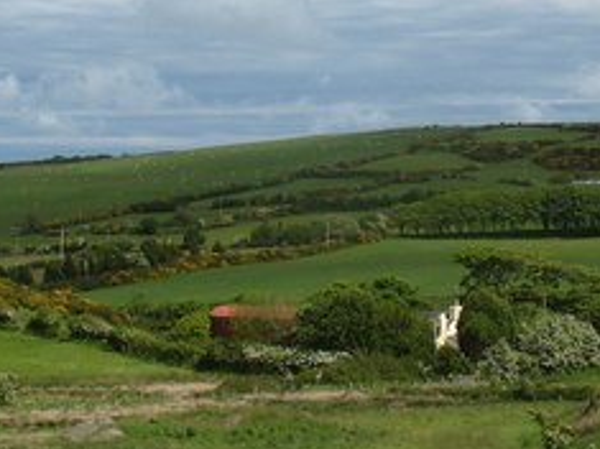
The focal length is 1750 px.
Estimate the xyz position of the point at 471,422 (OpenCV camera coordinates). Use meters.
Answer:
(6.44, 7.48, 65.68)

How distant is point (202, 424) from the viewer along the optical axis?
210 feet

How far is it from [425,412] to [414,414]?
124 centimetres

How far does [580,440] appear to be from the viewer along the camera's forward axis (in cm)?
5685

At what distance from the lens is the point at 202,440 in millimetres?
59420

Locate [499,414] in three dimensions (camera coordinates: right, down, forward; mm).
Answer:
(7819, 7496, 68361)

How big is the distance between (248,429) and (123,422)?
17.7 ft

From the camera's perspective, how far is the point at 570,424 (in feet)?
208

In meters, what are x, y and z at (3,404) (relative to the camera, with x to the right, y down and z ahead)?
(-12.12, 7.42, 73.50)

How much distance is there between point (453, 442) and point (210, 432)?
8.79 metres

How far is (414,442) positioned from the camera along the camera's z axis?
5881cm

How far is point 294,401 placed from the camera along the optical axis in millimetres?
75660

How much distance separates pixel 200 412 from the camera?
69.6 meters

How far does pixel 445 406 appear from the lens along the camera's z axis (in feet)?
239

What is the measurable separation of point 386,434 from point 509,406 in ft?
39.9

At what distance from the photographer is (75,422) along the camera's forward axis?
6518cm
